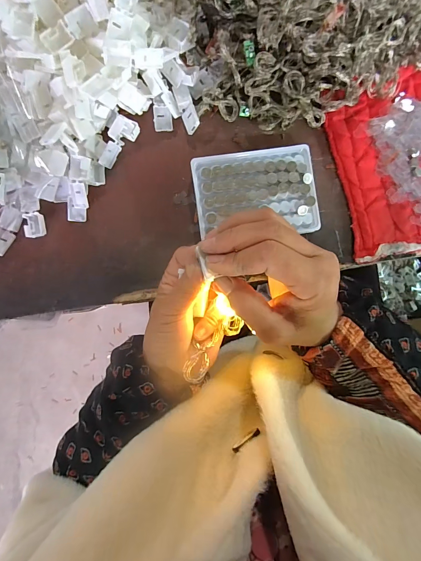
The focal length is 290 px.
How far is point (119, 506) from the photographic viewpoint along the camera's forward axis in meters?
0.191

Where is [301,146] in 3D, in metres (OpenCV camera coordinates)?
(0.100, -0.148, 0.315)

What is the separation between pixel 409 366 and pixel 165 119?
0.335 metres

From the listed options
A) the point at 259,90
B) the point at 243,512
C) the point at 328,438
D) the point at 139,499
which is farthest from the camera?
the point at 259,90

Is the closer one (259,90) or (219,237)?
(219,237)

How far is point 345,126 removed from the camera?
329mm

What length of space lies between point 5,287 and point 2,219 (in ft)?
0.247

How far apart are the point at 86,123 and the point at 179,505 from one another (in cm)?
34.1

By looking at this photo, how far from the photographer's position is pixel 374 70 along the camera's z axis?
29.7cm

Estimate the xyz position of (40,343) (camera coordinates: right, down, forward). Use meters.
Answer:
(-0.604, 0.221, 1.044)

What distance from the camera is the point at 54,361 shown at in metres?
1.072

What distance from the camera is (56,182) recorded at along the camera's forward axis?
31.1cm

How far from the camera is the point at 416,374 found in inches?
9.60

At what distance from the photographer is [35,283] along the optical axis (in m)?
0.327

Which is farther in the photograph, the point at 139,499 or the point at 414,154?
the point at 414,154

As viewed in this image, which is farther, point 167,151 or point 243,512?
point 167,151

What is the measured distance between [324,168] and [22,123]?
0.330 meters

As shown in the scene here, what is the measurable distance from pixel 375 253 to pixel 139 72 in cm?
32.7

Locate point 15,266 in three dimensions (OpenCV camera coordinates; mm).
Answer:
(-219, -17, 324)

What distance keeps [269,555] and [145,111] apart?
1.274 ft

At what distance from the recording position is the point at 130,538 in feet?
0.601

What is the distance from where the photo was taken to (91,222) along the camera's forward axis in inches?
12.89

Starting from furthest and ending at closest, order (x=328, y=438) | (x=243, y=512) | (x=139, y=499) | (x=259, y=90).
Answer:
(x=259, y=90) → (x=328, y=438) → (x=139, y=499) → (x=243, y=512)
